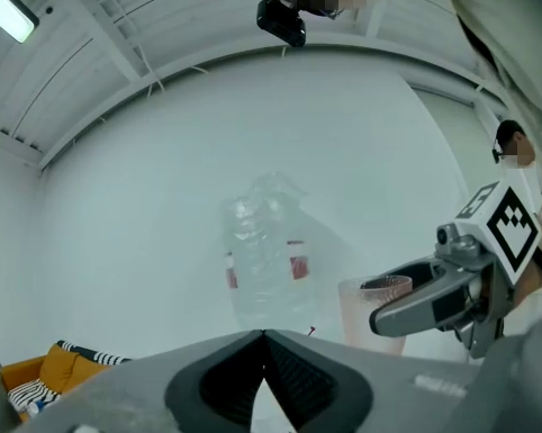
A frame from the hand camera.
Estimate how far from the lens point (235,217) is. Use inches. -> About 18.0 inches
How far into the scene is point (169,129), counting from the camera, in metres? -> About 1.021 metres
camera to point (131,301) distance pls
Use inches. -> About 30.1 inches
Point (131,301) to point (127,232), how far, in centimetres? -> About 44.9 centimetres
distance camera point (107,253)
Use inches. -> About 33.3 inches
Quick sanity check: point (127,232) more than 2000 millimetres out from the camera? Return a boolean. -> False
